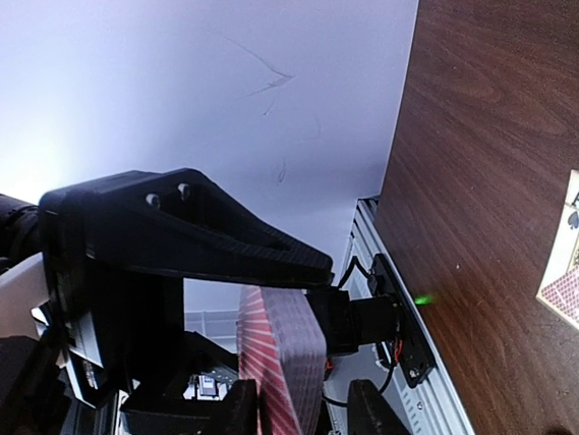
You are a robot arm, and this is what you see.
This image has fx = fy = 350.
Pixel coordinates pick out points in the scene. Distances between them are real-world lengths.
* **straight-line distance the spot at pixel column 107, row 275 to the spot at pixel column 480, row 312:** 0.307 m.
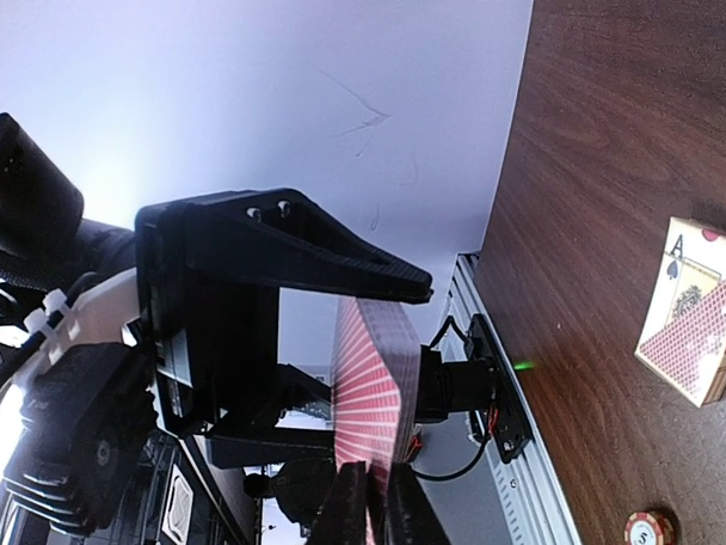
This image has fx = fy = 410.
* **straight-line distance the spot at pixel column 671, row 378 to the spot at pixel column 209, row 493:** 5.259 m.
